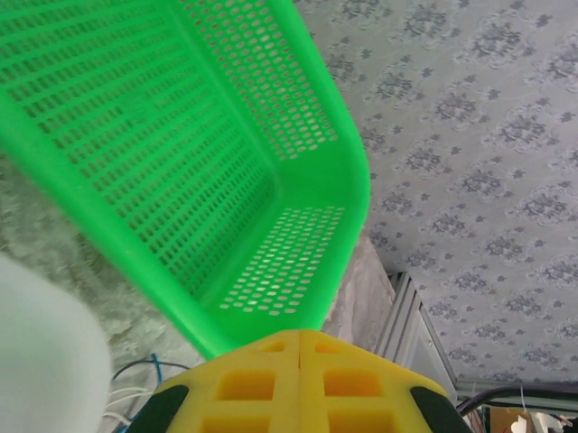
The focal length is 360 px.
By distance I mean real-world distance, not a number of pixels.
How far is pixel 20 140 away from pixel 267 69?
9.71 inches

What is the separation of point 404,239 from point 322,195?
302 mm

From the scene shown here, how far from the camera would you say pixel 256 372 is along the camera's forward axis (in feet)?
0.234

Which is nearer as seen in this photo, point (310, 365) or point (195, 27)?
point (310, 365)

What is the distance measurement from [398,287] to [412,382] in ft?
1.901

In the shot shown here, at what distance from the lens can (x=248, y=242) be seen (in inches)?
13.31

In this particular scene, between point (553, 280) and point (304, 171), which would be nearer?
point (304, 171)

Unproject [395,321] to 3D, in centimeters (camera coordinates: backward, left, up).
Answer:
(-56.3, -16.2, -16.7)

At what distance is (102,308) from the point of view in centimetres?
23.3

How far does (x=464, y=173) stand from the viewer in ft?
1.671

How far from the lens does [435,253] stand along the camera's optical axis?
1.961ft

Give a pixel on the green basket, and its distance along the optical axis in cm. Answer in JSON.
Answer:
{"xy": [226, 162], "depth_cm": 33.9}

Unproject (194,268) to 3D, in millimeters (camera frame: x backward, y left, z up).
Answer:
(-290, 81, -42)

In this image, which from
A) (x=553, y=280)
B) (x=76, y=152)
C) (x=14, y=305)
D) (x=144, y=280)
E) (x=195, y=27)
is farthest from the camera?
(x=553, y=280)

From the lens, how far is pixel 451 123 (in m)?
0.483

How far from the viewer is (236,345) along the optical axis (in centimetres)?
19.4

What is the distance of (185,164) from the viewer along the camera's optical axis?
30.2 cm
